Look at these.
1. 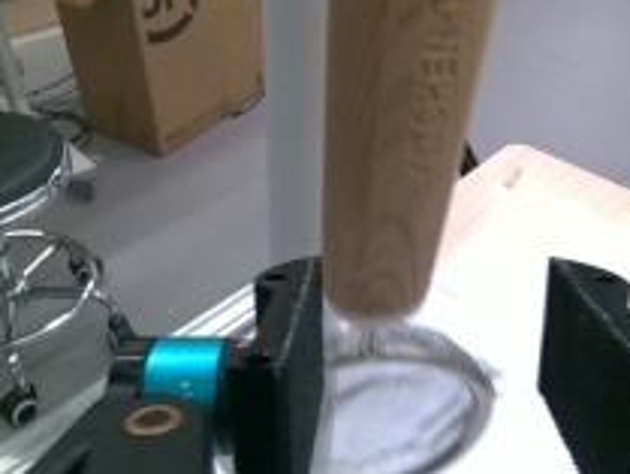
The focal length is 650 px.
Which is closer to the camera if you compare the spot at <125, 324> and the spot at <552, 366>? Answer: spot at <552, 366>
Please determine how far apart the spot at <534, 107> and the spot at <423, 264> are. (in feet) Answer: 7.7
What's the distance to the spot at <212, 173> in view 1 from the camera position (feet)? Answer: 6.1
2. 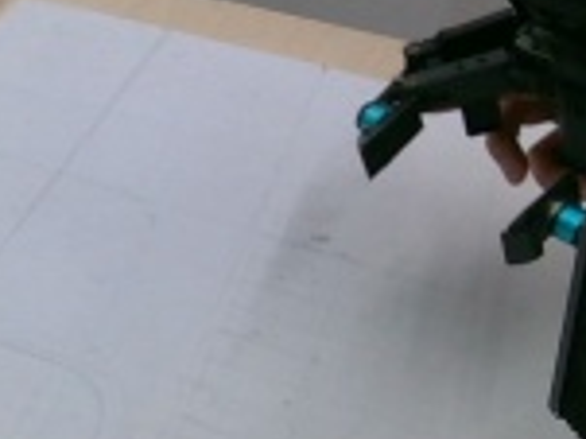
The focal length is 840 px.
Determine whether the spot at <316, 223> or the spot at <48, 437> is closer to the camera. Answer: spot at <48, 437>
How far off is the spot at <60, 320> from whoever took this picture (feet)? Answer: 1.4
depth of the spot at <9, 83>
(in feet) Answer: 1.9
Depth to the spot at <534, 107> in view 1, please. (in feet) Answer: 7.5
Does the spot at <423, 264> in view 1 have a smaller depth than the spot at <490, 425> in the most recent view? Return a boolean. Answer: true
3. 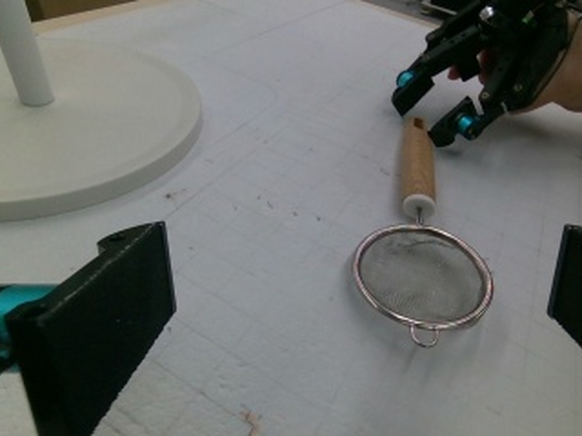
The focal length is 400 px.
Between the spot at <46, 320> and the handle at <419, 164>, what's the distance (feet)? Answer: 0.8
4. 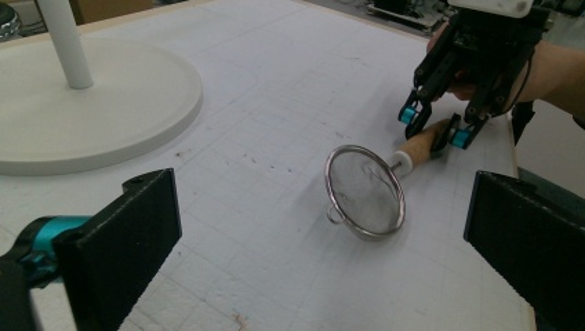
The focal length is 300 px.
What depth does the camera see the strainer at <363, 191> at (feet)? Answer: 0.7
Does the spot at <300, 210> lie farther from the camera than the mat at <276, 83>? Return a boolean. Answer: false
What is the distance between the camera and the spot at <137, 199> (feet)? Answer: 0.2
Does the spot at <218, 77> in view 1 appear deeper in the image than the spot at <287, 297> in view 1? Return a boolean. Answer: true
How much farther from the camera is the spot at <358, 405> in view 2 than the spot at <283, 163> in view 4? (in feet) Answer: 0.6
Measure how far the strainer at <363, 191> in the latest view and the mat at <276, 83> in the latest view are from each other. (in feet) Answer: 0.6
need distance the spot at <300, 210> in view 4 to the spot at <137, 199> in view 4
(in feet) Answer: 0.5
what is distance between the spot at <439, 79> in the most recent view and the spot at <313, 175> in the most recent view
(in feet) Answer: 0.5
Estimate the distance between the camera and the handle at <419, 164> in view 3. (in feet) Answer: 0.8
